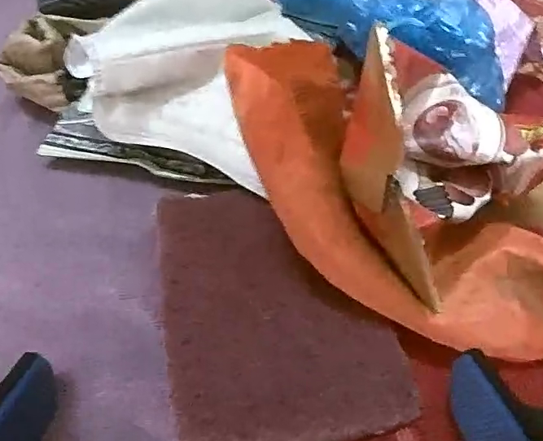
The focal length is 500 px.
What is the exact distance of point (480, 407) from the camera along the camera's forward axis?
0.318ft

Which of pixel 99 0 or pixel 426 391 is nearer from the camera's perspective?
pixel 426 391

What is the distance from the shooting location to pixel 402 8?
0.582 ft

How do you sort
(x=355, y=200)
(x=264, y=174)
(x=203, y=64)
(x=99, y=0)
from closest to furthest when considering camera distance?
1. (x=264, y=174)
2. (x=355, y=200)
3. (x=203, y=64)
4. (x=99, y=0)

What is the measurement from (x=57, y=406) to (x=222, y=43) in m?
0.121

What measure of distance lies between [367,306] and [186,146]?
7.9 cm

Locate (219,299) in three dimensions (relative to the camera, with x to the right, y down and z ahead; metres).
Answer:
(-0.013, 0.019, 0.122)

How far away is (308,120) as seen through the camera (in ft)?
0.384

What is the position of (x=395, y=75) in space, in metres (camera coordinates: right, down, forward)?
(0.032, -0.037, 0.123)

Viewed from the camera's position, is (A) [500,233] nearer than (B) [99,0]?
Yes

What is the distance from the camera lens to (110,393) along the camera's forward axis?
0.381ft

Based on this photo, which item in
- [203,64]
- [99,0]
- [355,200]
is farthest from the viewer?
[99,0]

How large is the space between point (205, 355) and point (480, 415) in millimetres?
63

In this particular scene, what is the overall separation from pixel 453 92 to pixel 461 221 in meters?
0.040

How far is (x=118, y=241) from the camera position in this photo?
15.5 centimetres

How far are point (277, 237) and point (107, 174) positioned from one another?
78mm

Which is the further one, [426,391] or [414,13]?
[414,13]

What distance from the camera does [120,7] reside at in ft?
0.881

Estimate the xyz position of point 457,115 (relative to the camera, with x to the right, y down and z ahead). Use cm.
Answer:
(5.6, -3.2, 14.2)

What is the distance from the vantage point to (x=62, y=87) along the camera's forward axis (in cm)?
18.6

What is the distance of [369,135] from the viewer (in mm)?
123

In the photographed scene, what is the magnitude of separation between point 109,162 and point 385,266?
0.369ft

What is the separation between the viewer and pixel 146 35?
160mm
